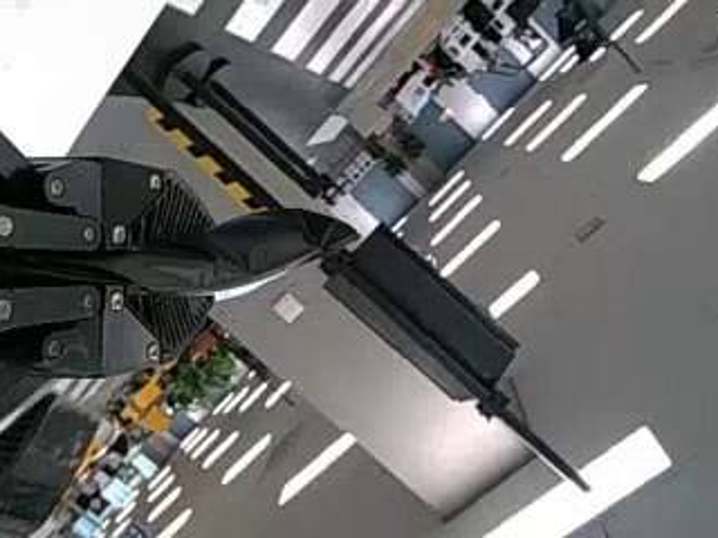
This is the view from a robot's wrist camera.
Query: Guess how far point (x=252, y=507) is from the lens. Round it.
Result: Around 4.7 meters.
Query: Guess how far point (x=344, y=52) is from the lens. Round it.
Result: Around 4.2 meters.
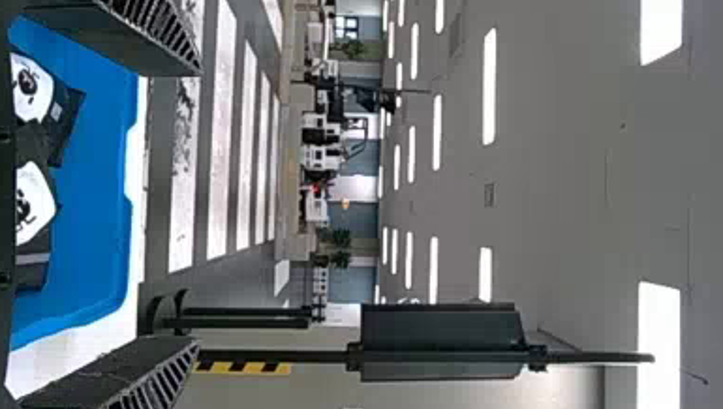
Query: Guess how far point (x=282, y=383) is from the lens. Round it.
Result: Around 2.3 meters.
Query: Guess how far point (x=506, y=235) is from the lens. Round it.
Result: Around 3.9 meters.
